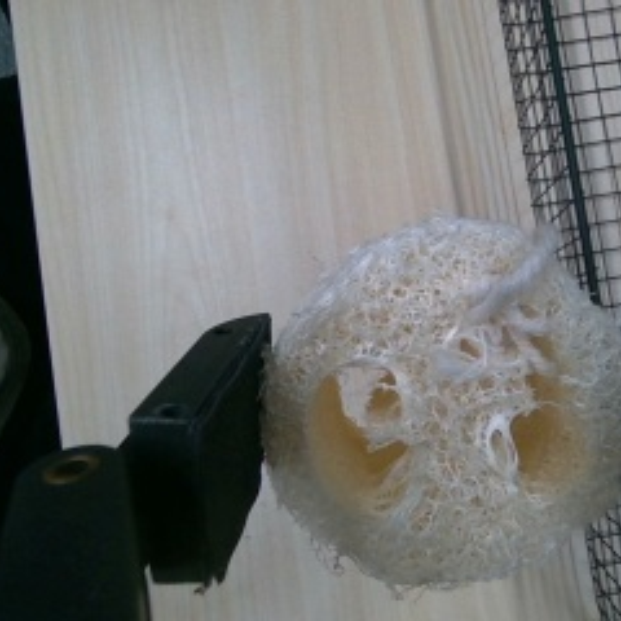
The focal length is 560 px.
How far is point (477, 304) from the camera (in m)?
0.071
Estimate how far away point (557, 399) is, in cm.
7.5
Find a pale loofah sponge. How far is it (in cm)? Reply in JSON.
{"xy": [451, 420], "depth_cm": 7.4}
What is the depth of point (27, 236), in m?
0.387
